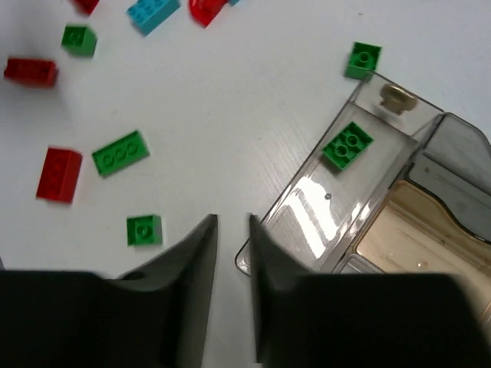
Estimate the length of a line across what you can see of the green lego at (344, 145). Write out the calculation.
True span ≈ 3.2 cm
Opposite edges: (335, 136), (356, 157)
Span in the image = √((356 - 335)² + (157 - 136)²) = 30 px
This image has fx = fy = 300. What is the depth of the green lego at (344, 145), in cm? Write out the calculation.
Distance from the camera = focal length × true span / span in the image = 300 × 3.2 / 30 = 32.0 cm
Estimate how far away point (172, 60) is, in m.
0.385
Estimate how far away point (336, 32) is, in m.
0.367
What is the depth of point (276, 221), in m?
0.333
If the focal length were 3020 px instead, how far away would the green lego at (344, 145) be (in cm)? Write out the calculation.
Distance from the camera = focal length × true span / span in the image = 3020 × 3.2 / 30 = 322.1 cm
